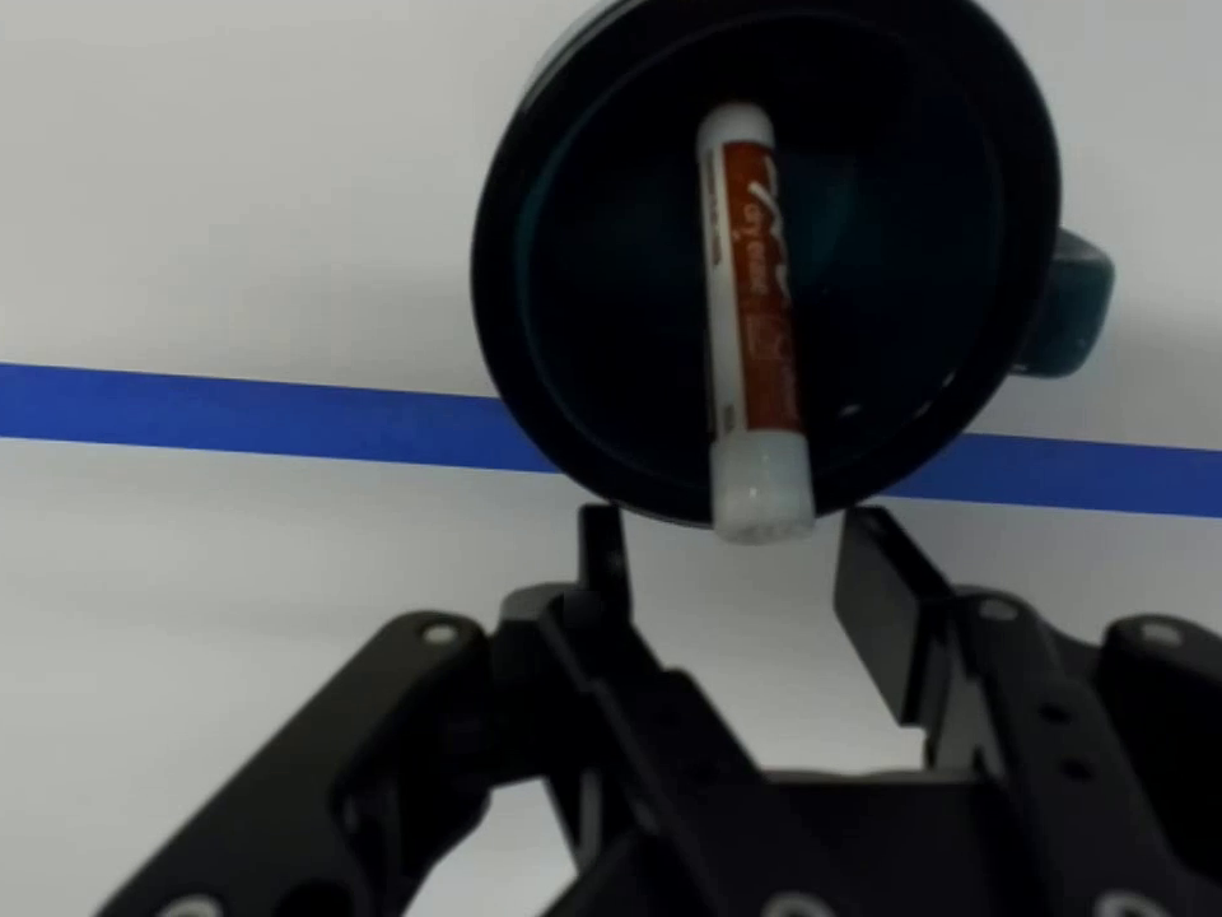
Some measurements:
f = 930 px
narrower than 3 centimeters, the marker seen at (x=761, y=447)? Answer yes or no. Yes
In this picture, how far from the camera is the marker seen at (x=761, y=447), in centimetres? Somewhere near 16.9 centimeters.
